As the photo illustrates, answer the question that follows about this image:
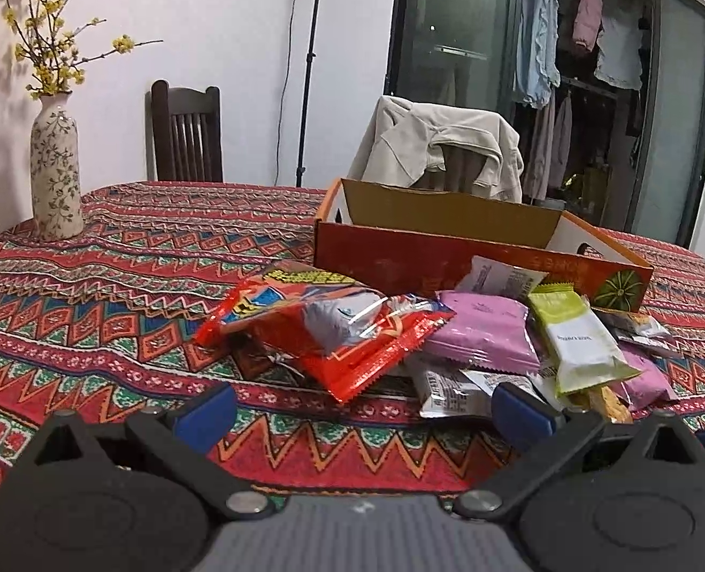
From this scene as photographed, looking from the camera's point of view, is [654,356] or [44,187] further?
[44,187]

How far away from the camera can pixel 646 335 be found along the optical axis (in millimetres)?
277

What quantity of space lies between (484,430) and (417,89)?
2.094m

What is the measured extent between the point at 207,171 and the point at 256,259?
0.860 meters

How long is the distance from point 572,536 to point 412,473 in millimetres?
144

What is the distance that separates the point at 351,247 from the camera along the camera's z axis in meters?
0.315

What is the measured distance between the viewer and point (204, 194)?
2.206ft

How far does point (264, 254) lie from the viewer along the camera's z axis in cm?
43.0

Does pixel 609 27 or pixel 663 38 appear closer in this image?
pixel 663 38

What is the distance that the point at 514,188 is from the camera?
1.245 m

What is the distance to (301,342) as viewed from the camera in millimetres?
234

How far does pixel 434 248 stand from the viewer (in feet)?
1.019

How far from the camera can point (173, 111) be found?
0.869 m

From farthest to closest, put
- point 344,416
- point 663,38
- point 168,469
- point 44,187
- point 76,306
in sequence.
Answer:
1. point 663,38
2. point 44,187
3. point 76,306
4. point 344,416
5. point 168,469

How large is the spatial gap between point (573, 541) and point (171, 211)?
0.627 meters

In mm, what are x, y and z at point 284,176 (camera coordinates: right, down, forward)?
(-335, -533, 1886)

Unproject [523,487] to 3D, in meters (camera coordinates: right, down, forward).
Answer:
(0.031, 0.037, 0.062)

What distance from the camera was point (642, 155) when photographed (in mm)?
1977

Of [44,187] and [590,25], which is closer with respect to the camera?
[44,187]

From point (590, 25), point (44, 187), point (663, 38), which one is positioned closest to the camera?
point (44, 187)

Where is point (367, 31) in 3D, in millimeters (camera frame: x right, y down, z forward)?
(66, -1262, 1692)

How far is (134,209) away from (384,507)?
2.084ft

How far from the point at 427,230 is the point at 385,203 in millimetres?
67
